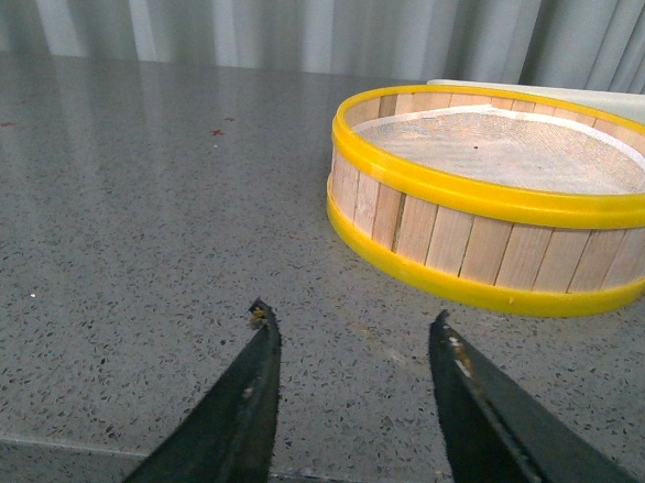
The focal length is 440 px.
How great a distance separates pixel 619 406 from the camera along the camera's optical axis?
0.183 m

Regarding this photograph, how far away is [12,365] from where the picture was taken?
0.179 meters

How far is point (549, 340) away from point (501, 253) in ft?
0.160

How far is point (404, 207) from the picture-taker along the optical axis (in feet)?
0.750

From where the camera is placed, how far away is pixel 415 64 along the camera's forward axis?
0.727m

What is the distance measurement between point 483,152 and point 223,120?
281mm

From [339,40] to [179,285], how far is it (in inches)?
23.86

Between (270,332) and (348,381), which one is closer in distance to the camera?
(270,332)

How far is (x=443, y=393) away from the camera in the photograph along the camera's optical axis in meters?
0.091

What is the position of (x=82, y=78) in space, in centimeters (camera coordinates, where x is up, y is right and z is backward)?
(24.1, -35.6, -63.6)

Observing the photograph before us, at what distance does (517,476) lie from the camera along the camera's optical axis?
0.066 m

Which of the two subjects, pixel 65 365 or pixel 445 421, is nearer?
pixel 445 421

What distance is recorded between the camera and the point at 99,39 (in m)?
0.744

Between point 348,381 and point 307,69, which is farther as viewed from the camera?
point 307,69

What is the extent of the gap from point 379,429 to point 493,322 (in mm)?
92

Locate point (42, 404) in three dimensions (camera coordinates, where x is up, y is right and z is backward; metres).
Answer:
(-0.063, -0.108, -0.165)

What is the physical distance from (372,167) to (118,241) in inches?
6.22

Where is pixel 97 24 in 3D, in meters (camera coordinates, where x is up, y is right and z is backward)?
(0.370, -0.384, -0.733)

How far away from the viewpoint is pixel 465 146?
362 mm

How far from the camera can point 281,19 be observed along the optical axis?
28.26 inches

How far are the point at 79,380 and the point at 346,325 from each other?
118 mm

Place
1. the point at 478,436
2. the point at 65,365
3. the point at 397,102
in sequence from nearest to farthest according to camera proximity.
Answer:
1. the point at 478,436
2. the point at 65,365
3. the point at 397,102

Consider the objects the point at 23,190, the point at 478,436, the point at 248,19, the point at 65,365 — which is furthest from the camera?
the point at 248,19
